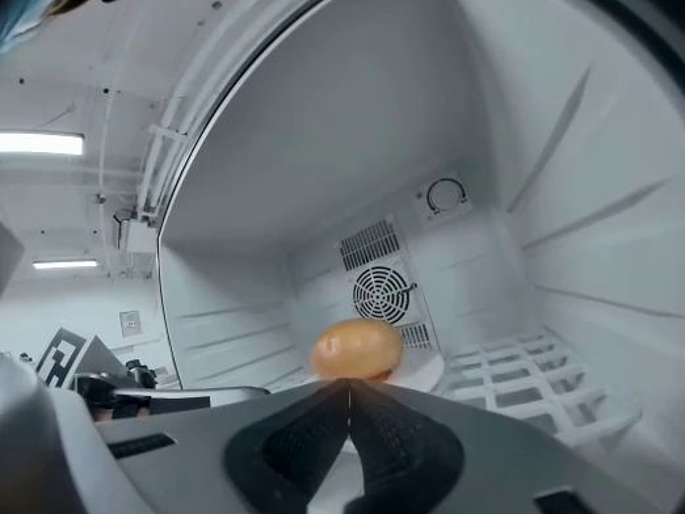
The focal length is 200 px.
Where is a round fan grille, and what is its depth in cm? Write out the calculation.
Pixel: (379, 293)
Edges: (354, 285), (408, 301)
Apparent size = sqrt((408 - 354)**2 + (301 - 285)**2) = 56 px
Physical size ~ 7.9 cm
Depth = focal length * physical size / apparent size = 200 * 7.9 / 56 = 28.2 cm
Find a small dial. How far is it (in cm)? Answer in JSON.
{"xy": [444, 197], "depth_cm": 21.8}
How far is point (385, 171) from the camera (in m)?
0.211
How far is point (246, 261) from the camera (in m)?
0.303
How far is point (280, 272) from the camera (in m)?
0.354
